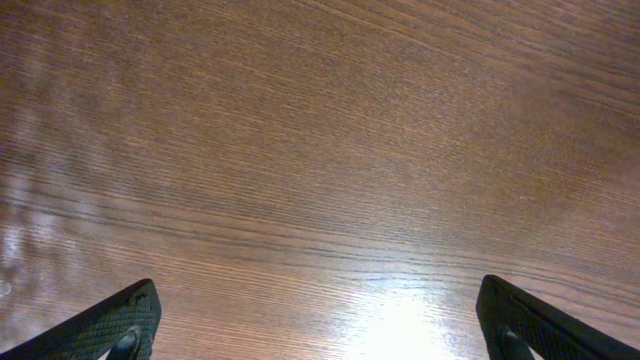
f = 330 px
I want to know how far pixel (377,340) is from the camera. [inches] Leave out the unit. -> 10.1
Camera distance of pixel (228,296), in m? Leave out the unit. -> 0.233
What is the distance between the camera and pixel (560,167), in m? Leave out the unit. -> 0.243
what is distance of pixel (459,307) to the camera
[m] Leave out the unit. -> 0.260
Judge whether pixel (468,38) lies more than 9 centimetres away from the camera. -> yes
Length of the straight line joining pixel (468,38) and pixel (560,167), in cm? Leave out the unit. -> 12.2
